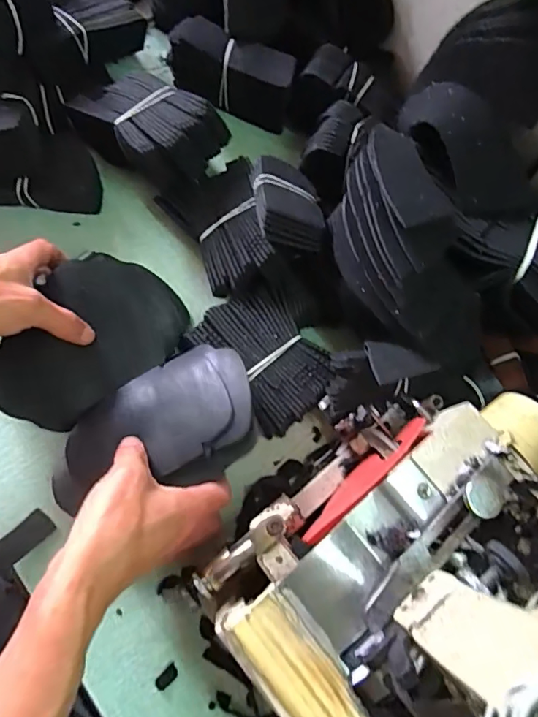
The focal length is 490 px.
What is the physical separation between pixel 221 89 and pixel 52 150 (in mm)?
177

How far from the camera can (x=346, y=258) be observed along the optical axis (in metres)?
0.39

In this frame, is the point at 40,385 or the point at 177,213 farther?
the point at 177,213

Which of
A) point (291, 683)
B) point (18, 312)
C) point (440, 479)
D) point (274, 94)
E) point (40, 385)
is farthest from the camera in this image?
point (274, 94)

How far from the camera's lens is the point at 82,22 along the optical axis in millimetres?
490

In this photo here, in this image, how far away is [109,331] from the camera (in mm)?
427

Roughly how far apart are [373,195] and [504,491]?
23.1cm

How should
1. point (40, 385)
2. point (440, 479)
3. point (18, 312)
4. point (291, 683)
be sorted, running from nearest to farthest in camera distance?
point (291, 683) → point (440, 479) → point (18, 312) → point (40, 385)

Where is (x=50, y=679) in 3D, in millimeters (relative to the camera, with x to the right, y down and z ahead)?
(-110, 163, 267)

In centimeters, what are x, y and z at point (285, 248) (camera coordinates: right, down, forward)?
(1.8, -10.5, 45.9)

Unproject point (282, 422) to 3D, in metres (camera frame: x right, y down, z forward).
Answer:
(0.014, 0.054, 0.429)

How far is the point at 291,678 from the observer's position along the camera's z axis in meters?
0.29

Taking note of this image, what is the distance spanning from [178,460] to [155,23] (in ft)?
1.60

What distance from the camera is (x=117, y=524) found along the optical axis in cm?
31.2

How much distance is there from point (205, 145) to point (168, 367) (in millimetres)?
209

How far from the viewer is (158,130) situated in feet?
1.44

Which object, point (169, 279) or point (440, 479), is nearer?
point (440, 479)

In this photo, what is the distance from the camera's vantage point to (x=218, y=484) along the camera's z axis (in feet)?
1.27

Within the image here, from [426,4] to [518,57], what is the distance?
128mm

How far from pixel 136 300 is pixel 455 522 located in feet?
1.01

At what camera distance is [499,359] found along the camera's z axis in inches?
17.80

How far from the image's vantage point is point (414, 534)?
303mm

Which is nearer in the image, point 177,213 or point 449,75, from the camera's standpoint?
point 449,75
